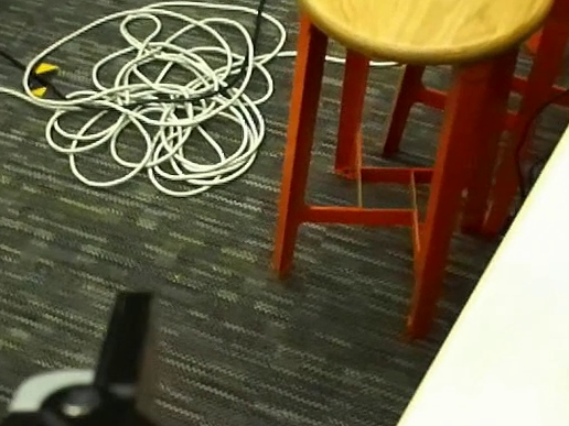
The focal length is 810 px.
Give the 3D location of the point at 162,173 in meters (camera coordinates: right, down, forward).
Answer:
(-0.266, -0.086, 1.748)

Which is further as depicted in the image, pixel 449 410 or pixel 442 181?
pixel 442 181

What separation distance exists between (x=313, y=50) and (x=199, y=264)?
0.556 m

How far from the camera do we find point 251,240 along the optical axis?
158.6cm

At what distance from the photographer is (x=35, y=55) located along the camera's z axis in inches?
81.65

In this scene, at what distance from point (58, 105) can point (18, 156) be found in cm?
17.6

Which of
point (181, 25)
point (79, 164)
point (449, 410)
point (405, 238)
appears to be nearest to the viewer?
point (449, 410)

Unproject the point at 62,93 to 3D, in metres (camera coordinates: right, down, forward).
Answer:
(-0.543, -0.293, 1.951)

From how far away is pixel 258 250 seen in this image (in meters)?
1.566

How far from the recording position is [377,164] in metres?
1.726

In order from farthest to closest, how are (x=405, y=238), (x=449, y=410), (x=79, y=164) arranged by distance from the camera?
(x=79, y=164) > (x=405, y=238) > (x=449, y=410)

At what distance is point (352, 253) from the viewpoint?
1534 millimetres

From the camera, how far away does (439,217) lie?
118.2 centimetres

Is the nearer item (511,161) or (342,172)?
(511,161)

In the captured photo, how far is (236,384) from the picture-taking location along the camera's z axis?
1376 mm

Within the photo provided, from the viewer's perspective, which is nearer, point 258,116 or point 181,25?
point 258,116

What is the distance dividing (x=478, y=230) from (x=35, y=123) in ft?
3.371

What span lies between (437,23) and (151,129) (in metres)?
0.935

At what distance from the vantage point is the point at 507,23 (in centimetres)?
105.2

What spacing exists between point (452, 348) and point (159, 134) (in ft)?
4.965

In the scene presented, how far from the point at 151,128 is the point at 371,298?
0.692 m

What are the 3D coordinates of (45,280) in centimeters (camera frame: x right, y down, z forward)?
(-47.4, 13.4, 157.3)

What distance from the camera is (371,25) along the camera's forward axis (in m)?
1.060
